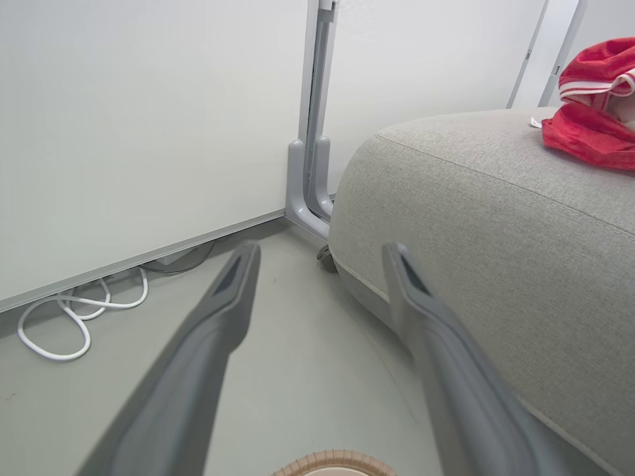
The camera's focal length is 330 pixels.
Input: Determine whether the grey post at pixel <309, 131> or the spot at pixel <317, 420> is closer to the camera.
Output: The spot at pixel <317, 420>
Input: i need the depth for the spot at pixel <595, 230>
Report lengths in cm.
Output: ~27.3 centimeters
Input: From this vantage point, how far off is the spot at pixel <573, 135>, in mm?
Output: ~330 millimeters
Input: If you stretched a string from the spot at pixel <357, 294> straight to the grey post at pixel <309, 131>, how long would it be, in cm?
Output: ~38.5 centimeters
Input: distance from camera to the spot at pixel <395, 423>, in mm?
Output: ~450 millimeters
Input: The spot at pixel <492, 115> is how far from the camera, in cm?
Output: ~50.0 centimeters
